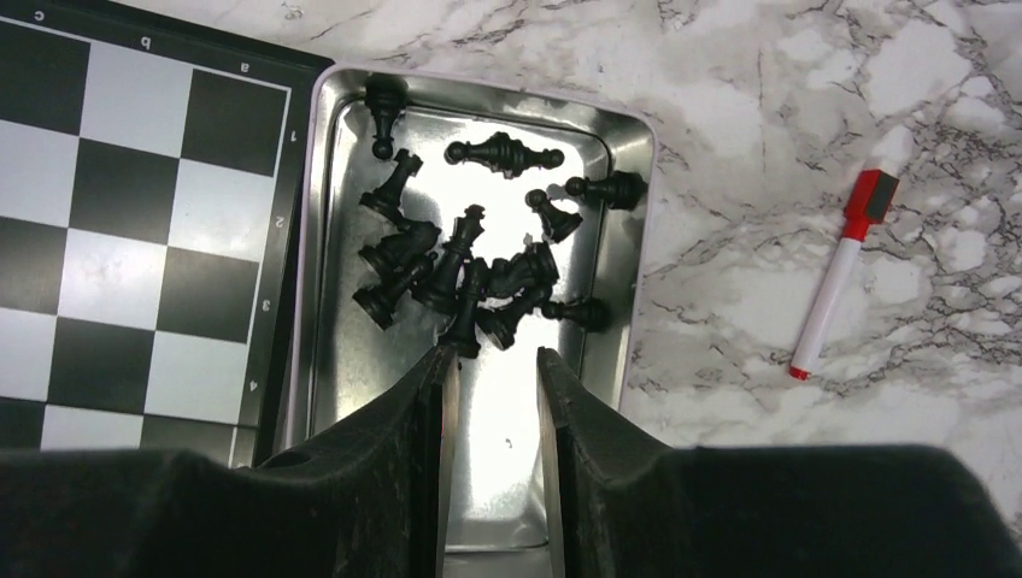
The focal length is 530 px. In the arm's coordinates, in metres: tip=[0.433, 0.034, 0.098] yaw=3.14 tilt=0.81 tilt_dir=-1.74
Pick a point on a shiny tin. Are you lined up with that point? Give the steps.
Shiny tin: pixel (633, 241)
Spot straight below the gripper: (474, 326)
Error right in the image ≈ 0.064 m
Error up in the image ≈ 0.034 m
Image right, in the arm's axes = (cos(yaw), sin(yaw)) = (cos(3.14), sin(3.14)) = (-1.000, 0.002)
Image up, in the arm's axes = (-sin(yaw), cos(yaw)) = (-0.002, -1.000)
Move = error right × image right + error up × image up = 0.064 × (-1.000, 0.002) + 0.034 × (-0.002, -1.000) = (-0.064, -0.034) m
New position = tip + move = (0.433, 0.034) + (-0.064, -0.034) = (0.369, 0.000) m
Distance to move = √((-0.064)² + (-0.034)²) = 0.072 m
Lined up (within 0.02 m)? 0.072 ≥ 0.02, so no
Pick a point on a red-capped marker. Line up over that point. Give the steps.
Red-capped marker: pixel (844, 271)
Spot straight below the gripper: (474, 326)
Error right in the image ≈ 0.177 m
Error up in the image ≈ 0.019 m
Image right, in the arm's axes = (cos(yaw), sin(yaw)) = (cos(3.14), sin(3.14)) = (-1.000, 0.002)
Image up, in the arm's axes = (-sin(yaw), cos(yaw)) = (-0.002, -1.000)
Move = error right × image right + error up × image up = 0.177 × (-1.000, 0.002) + 0.019 × (-0.002, -1.000) = (-0.177, -0.019) m
New position = tip + move = (0.433, 0.034) + (-0.177, -0.019) = (0.256, 0.015) m
Distance to move = √((-0.177)² + (-0.019)²) = 0.178 m
Lined up already (within 0.02 m)? 0.178 ≥ 0.02, so no
